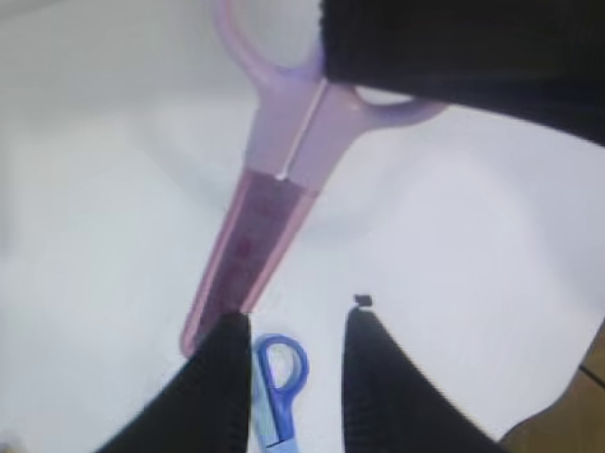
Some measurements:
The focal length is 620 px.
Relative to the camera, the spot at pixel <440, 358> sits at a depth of sixteen inches.
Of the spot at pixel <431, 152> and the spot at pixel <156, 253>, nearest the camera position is the spot at pixel <156, 253>.
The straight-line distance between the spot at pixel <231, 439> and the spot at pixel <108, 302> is ten inches.
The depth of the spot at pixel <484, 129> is seventeen inches.
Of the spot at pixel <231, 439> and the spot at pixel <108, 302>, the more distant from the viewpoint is the spot at pixel <108, 302>.
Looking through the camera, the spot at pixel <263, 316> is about fourteen inches away.
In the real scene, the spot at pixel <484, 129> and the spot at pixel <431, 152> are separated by two inches, point to point.
